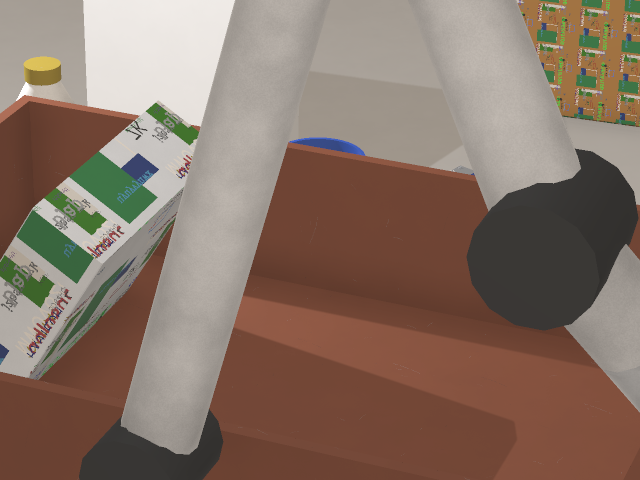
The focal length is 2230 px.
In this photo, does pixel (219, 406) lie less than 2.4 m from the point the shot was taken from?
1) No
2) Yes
2)
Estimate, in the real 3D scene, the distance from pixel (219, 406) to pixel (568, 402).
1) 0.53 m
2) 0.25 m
2)
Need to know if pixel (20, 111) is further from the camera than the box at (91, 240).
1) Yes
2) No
1)
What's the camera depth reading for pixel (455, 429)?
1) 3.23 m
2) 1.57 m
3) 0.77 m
2)
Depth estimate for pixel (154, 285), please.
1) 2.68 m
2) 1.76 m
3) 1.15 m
2)
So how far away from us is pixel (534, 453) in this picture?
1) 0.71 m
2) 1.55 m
2)
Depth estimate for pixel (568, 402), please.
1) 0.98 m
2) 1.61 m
2)
